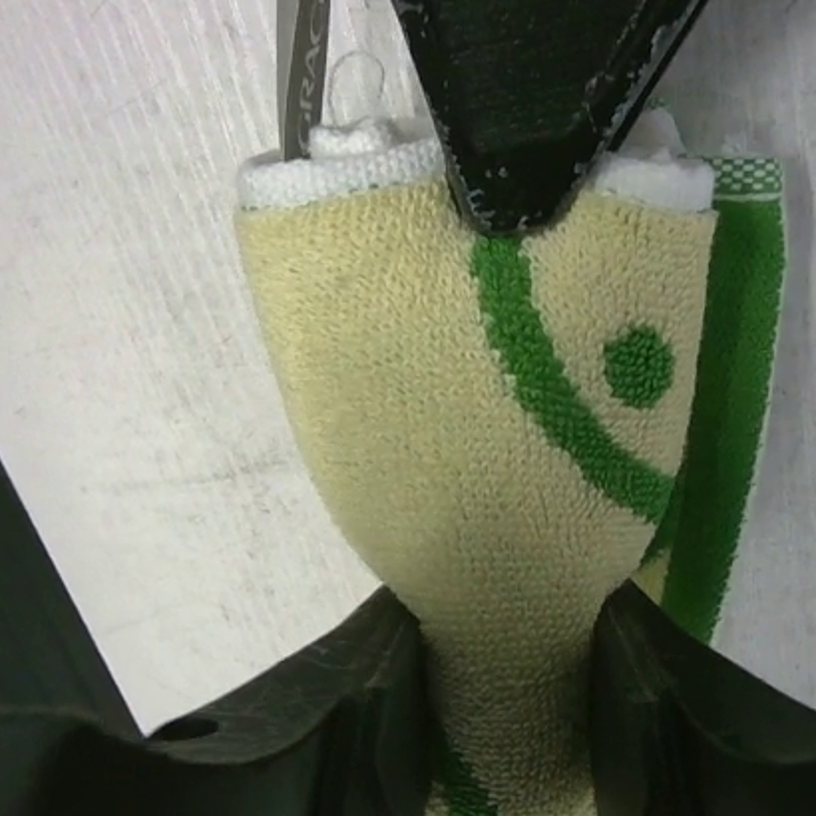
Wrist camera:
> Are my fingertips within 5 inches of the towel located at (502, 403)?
yes
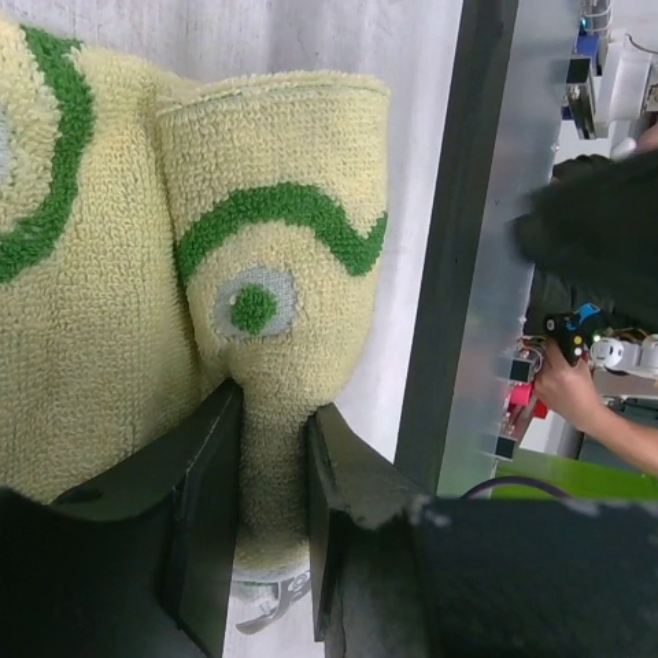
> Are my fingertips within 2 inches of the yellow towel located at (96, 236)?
no
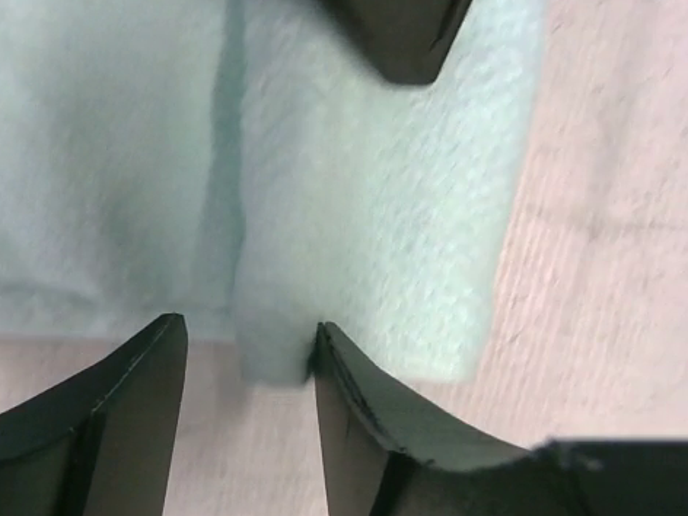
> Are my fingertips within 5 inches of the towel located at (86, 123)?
yes
